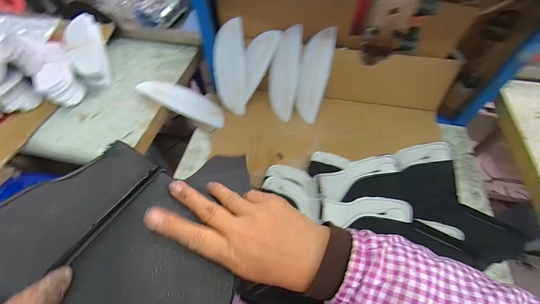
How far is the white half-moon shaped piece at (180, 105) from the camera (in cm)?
60.2
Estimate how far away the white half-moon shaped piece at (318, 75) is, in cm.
58.6
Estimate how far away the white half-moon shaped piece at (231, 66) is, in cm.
59.4
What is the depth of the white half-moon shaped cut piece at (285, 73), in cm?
60.1
